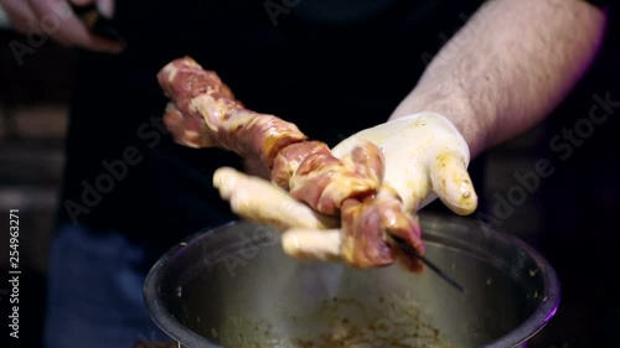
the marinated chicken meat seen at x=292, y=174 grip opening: 7 cm
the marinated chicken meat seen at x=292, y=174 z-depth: 91 cm
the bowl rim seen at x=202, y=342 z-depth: 85 cm
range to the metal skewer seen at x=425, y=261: 83 cm
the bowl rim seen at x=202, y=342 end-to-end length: 29 cm
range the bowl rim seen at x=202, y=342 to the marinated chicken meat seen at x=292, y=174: 14 cm
